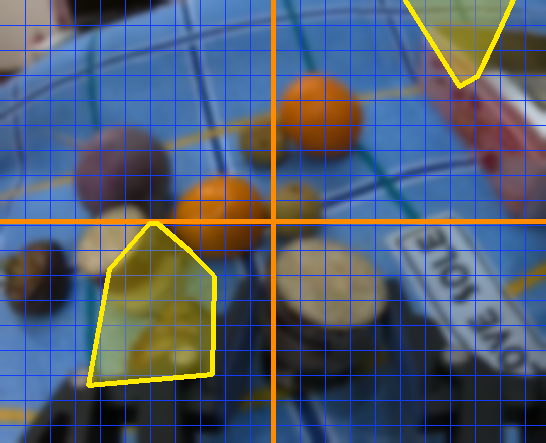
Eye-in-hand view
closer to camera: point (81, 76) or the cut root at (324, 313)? the cut root at (324, 313)
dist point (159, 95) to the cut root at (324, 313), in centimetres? about 19.5 centimetres
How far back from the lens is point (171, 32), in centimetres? about 22.8 centimetres
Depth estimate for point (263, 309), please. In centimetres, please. about 10.8 centimetres
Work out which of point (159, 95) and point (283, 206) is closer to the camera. point (283, 206)
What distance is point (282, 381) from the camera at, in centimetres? about 11.3 centimetres
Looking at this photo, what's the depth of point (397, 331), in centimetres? about 9.0 centimetres
